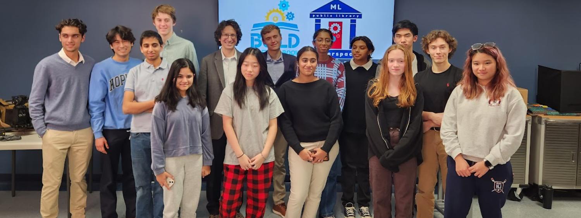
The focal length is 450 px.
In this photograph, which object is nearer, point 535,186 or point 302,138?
point 302,138

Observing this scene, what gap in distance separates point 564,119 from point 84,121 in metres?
3.86

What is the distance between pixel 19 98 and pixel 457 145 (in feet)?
11.4

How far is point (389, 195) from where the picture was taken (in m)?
2.86

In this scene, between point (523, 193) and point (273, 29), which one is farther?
point (523, 193)

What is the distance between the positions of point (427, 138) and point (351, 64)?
866 millimetres

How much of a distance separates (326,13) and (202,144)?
1.97 meters

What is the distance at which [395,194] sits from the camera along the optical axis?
2.86 metres

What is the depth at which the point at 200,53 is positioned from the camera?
4352 millimetres

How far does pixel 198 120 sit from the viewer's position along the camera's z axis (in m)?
2.88

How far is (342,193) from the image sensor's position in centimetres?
433

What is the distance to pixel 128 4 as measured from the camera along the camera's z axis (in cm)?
425

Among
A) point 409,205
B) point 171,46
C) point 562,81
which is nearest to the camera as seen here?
point 409,205

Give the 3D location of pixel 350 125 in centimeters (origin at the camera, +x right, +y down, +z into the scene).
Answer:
(45, 12, 343)

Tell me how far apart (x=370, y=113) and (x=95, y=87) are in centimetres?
189

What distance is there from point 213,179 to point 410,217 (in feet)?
4.85

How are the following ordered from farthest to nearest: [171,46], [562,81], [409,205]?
[562,81] > [171,46] > [409,205]

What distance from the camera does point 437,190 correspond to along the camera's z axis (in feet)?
13.9

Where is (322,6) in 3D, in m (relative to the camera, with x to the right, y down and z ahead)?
(0.30, -0.96, 4.25)

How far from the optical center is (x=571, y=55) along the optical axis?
4398 mm

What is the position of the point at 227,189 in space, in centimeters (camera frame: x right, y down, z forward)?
(-41, 52, 294)

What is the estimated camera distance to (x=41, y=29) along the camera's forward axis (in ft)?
14.0

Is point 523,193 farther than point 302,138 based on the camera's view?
Yes
